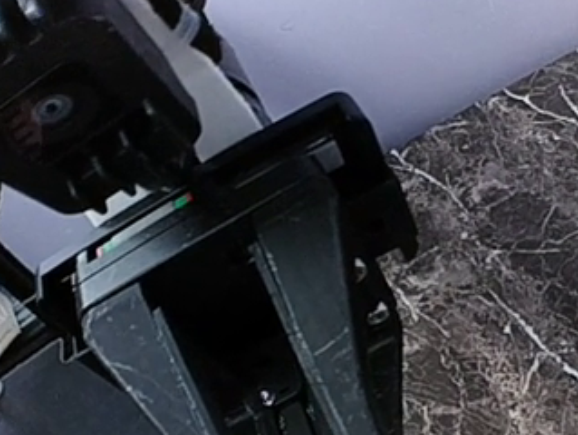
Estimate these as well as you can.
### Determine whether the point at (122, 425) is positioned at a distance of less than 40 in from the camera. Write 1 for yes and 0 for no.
1

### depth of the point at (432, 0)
~27.8 in

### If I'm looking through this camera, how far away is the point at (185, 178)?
~6.1 in

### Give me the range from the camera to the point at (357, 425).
~4.7 in

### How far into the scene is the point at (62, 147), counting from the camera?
~4.1 in

